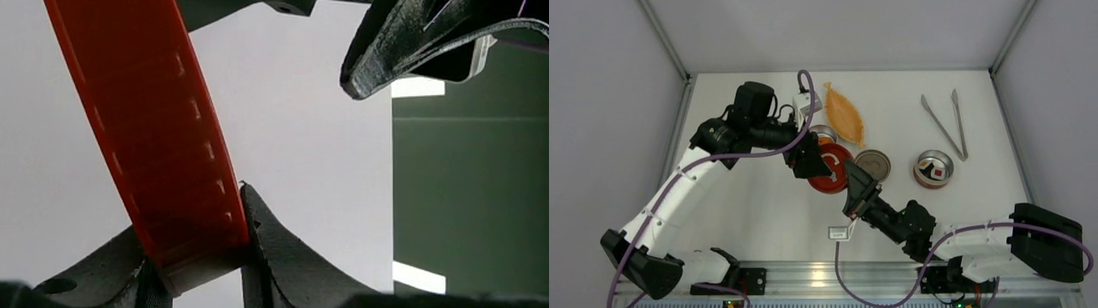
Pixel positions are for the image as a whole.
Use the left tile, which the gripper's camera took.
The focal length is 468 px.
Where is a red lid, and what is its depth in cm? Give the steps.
Position in the image: (136, 75)
Endpoints: (75, 86), (190, 43)
Size in pixels = sqrt((190 - 75)**2 + (86 - 43)**2) = 123 px
Actual size ~ 2.1 cm
Depth = focal length * actual size / size in pixels = 468 * 2.1 / 123 = 8.0 cm
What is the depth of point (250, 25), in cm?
76.5
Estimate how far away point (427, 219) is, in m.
1.197
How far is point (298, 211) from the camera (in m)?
0.790
